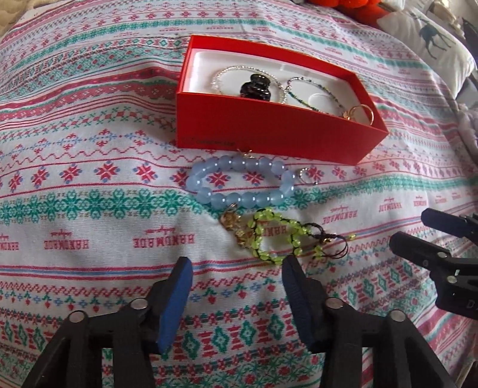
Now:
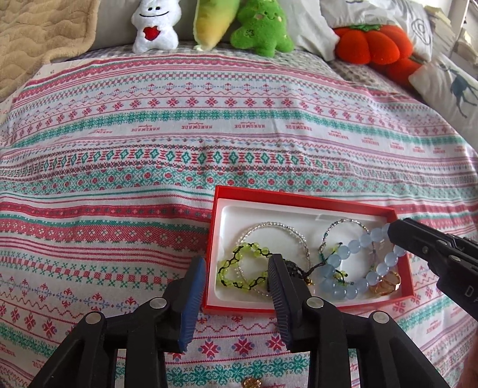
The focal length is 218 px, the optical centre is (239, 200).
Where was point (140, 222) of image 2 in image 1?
[120, 82]
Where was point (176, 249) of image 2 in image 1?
[152, 98]
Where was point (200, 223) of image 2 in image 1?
[175, 81]
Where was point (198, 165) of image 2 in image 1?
[174, 47]
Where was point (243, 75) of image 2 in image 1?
out of view
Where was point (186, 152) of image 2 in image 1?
[163, 40]
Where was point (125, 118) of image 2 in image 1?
[107, 30]
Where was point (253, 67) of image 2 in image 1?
out of view
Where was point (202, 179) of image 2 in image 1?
[178, 53]
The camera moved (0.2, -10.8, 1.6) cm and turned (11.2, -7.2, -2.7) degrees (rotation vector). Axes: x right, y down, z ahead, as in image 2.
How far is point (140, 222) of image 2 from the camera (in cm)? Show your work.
Same point in image 1: (120, 82)
Lens distortion: too large to triangulate
Depth by eye: about 19.0 cm
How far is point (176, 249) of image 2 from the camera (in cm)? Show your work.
Same point in image 1: (152, 98)
Lens distortion: too large to triangulate
Depth by eye: about 18.9 cm
